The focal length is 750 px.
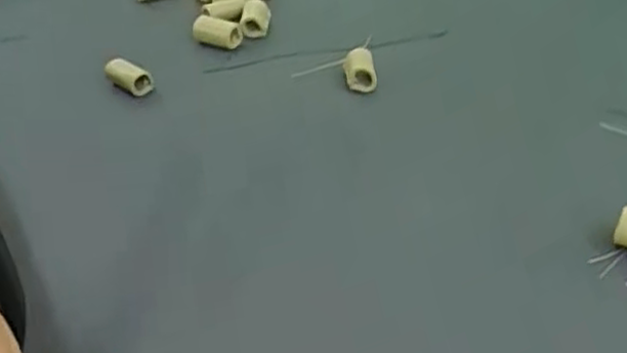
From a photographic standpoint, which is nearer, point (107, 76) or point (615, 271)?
point (615, 271)

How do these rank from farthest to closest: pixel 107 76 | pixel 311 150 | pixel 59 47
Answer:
pixel 59 47 → pixel 107 76 → pixel 311 150

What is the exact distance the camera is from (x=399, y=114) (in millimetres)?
308

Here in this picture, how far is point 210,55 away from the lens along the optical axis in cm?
34.5

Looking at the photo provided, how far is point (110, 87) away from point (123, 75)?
0.057 ft

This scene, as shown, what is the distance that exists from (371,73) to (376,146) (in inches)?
1.14

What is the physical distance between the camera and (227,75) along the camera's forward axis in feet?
1.077

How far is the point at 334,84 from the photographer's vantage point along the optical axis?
0.996 feet

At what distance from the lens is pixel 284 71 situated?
0.319 m

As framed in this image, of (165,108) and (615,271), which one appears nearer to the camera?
(615,271)

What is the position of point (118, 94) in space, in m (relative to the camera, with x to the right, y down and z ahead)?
(-0.083, -0.035, 0.327)

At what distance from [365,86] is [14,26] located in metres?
0.192

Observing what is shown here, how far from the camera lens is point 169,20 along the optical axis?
1.296ft

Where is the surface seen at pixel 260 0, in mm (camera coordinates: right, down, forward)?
(-25, -85, 369)

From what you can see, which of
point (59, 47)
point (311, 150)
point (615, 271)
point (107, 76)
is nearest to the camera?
point (615, 271)

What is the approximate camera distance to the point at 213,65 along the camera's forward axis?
338 mm

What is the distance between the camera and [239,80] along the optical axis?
32.4 cm

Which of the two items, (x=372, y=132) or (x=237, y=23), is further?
(x=237, y=23)

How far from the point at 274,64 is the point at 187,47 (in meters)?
0.054

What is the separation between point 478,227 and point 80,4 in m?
0.217

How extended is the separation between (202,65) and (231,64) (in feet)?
0.043

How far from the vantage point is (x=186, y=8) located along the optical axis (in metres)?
0.391

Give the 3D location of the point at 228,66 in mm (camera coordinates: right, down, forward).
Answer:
(-37, -48, 334)
